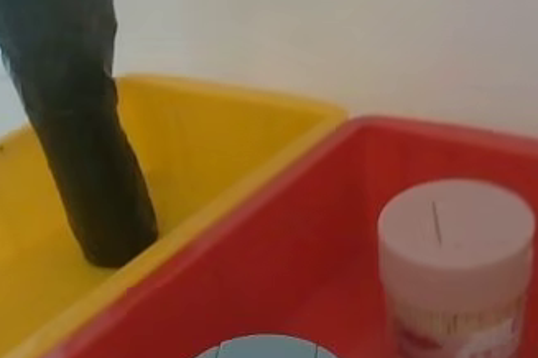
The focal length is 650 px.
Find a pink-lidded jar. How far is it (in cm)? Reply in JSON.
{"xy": [453, 235], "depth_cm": 20.9}
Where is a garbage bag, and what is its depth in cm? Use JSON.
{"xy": [46, 5], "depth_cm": 27.9}
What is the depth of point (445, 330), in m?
0.214
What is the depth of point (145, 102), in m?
0.415
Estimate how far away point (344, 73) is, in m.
0.410
